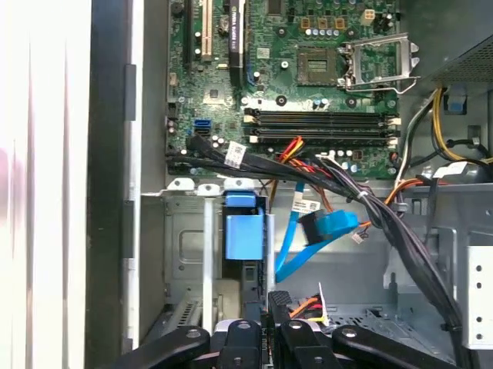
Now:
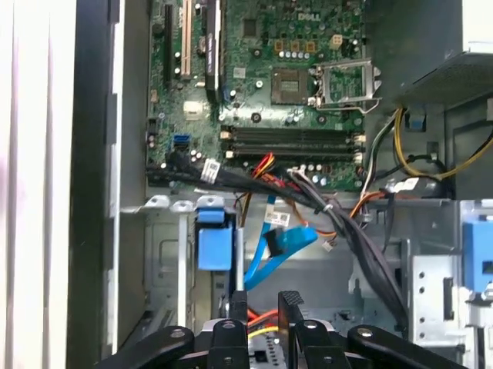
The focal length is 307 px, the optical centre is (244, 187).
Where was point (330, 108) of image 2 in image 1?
[361, 89]
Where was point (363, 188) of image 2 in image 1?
[397, 176]
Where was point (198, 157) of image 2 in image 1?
[220, 142]
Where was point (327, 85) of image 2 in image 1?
[358, 65]
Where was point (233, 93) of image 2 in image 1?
[256, 74]
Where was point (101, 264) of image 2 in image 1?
[120, 252]
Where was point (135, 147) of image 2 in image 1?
[155, 131]
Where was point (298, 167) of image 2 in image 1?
[327, 153]
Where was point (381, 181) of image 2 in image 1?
[417, 168]
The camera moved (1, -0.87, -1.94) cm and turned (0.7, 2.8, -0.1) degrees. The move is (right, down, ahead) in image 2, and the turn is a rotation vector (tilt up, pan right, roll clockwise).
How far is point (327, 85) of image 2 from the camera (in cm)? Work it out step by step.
In image 1: (358, 65)
Lens distortion: small
Without the rotation = (358, 65) rotated by (-0.7, -2.8, 0.1) degrees = (341, 71)
Disparity in x = 341 - 327 = 14 px
Pixels from centre = 341 - 244 = 97 px
Depth = (focal length · move right - pixels from centre · move ahead) / disparity = (307 · 1 - 97 · (-1.94)) / 14 = (307 - (-188.18)) / 14 = 495.18 / 14 = 35.4 cm
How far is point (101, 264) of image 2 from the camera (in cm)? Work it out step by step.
In image 1: (120, 252)
Lens distortion: small
Without the rotation = (120, 252) rotated by (-0.7, -2.8, 0.1) degrees = (102, 257)
Disparity in y = 257 - 264 = -7 px, too small to triangulate
Depth by eye ≈ 18.0 cm
